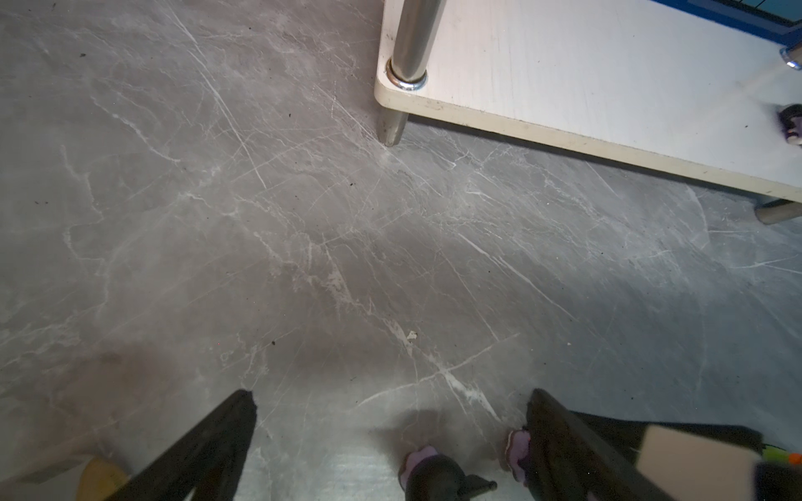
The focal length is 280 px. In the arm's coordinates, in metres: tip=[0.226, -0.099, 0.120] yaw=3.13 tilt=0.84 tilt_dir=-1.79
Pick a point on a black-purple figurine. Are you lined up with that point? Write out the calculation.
Black-purple figurine: pixel (433, 475)
Spot straight below the gripper: (356, 379)
Offset right in the image: about 0.039 m
Offset up in the image: about -0.043 m
Image right, in the arm's axes = (cos(yaw), sin(yaw)) = (cos(3.13), sin(3.13)) = (-1.000, 0.012)
Image up, in the arm's axes = (-sin(yaw), cos(yaw)) = (-0.012, -1.000)
Move = offset right * image right + offset up * image up = 0.039 * (-1.000, 0.012) + (-0.043) * (-0.012, -1.000) = (-0.038, 0.043) m
Target = tip + move = (0.226, -0.099) + (-0.038, 0.043) = (0.188, -0.056) m
Length of the move = sqrt((-0.038)^2 + 0.043^2) = 0.057 m
Lined up (within 0.02 m)? 0.057 >= 0.02, so no
